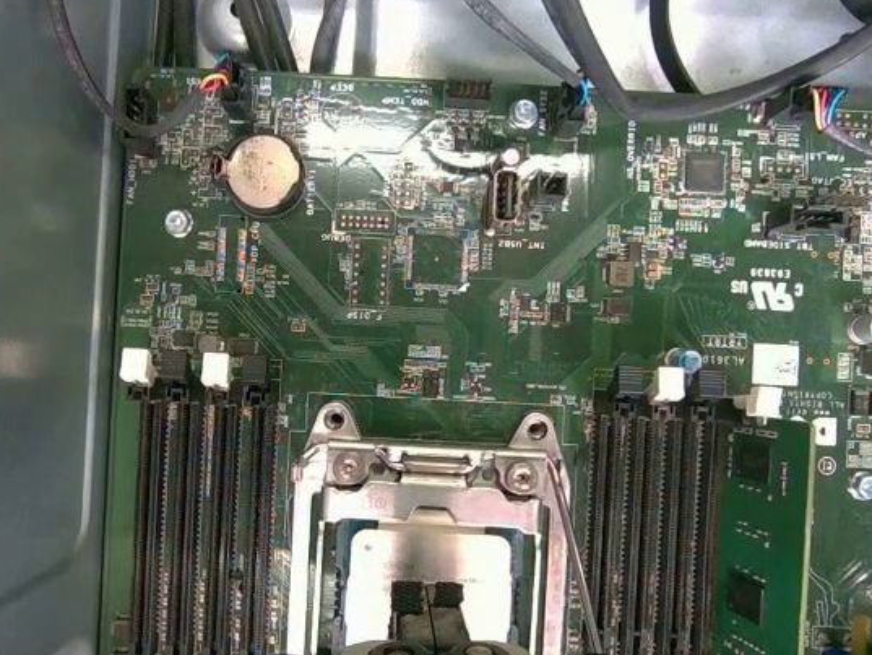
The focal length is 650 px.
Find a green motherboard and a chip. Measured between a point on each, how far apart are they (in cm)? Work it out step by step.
Green motherboard: pixel (436, 296), depth ≈ 17.9 cm
Chip: pixel (703, 166), depth ≈ 17.9 cm
Difference in the image plane ≈ 8.3 cm
Depth difference = 17.9 - 17.9 = 0.0 cm
Distance = √(difference in the image plane² + depth difference²) = √(8.3² + 0.0²) = 8.3 cm
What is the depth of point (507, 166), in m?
0.168
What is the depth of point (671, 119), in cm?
17.1
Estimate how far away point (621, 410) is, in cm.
16.8
